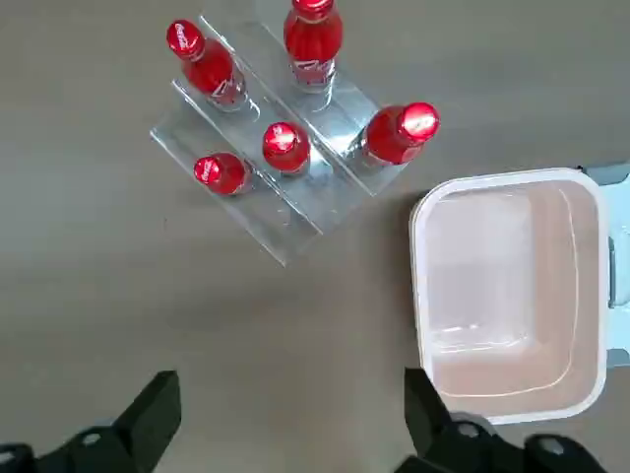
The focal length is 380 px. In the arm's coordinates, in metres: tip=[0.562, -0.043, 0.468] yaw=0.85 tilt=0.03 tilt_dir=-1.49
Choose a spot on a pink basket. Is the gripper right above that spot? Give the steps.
Pink basket: pixel (417, 256)
Going straight down, the gripper lands at: (317, 233)
Error right in the picture ≈ 0.126 m
Error up in the picture ≈ -0.013 m
Picture right, in the arm's axes = (cos(yaw), sin(yaw)) = (cos(0.85), sin(0.85)) = (0.660, 0.751)
Picture up, in the arm's axes = (-sin(yaw), cos(yaw)) = (-0.751, 0.660)
Move = error right * picture right + error up * picture up = 0.126 * (0.660, 0.751) + (-0.013) * (-0.751, 0.660) = (0.093, 0.086) m
New position = tip + move = (0.562, -0.043) + (0.093, 0.086) = (0.655, 0.043) m
Distance to move = sqrt(0.093^2 + 0.086^2) = 0.127 m
Lined up (within 0.02 m)? 0.127 >= 0.02, so no
